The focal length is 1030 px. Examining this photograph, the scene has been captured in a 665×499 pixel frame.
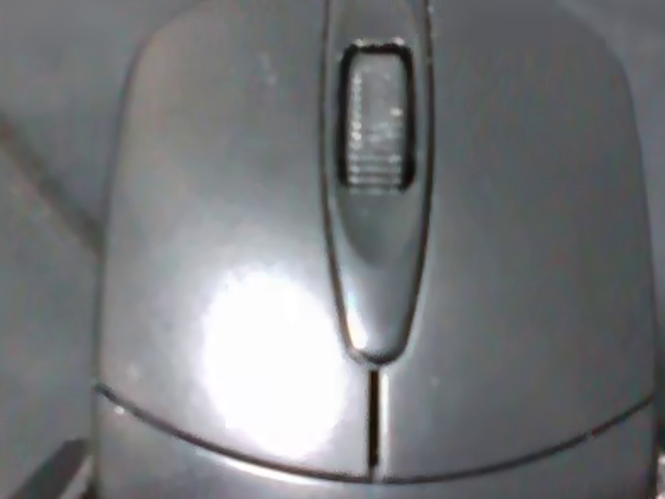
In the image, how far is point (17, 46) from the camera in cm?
24.2

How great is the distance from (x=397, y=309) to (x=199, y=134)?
24mm

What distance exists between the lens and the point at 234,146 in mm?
89

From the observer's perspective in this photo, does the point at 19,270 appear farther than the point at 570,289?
Yes

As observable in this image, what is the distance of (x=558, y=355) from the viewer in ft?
0.281

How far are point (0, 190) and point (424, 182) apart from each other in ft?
0.577

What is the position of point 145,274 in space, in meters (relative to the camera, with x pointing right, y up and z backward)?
(-0.016, -0.002, -0.090)

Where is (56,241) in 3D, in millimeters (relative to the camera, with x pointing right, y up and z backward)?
(-64, 2, -240)

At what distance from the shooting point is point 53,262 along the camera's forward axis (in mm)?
239

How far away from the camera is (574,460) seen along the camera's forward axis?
85mm

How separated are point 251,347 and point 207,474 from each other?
11mm

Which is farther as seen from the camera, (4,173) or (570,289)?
(4,173)

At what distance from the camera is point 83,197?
0.785 ft

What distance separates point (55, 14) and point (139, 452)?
0.580 ft

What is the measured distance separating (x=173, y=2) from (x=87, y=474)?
0.164m

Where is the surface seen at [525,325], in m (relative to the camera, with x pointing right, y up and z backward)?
(0.016, -0.006, -0.085)

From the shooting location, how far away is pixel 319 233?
86 mm

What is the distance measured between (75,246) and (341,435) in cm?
16.9

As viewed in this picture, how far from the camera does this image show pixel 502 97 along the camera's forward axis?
9.2 centimetres

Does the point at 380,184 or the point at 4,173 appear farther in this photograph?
the point at 4,173

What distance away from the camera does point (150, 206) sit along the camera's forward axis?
91mm
